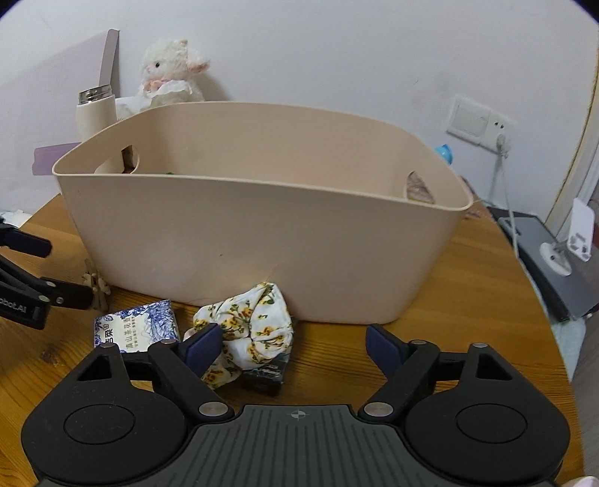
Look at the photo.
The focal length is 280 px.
Q: Depth check: is the blue-and-white packet near (137, 330) in front of the wall socket near (502, 139) from the camera's point of view?
A: Yes
Q: How far off is the small dark box near (266, 369) from whoever took this picture (m)? Leave out the unit.
A: 0.155
Q: Checking: how far is the hair clip near (94, 285) from my camera right now (m)? Leave out the unit.
A: 0.193
Q: Okay, how far behind point (265, 248) does point (184, 45) sit (m)? Leave out the unit.
A: 0.231
Q: Tell me the distance between the blue-and-white packet near (137, 330) and the floral scrunchie near (251, 322). Use m. Leave out the unit.
A: 0.085
Q: Report the depth value at the beige plastic basket near (262, 240). Use m. Leave out the unit.
A: 0.146
Q: Please tell me whether point (203, 160) or point (121, 253) is farther from the camera.
A: point (203, 160)
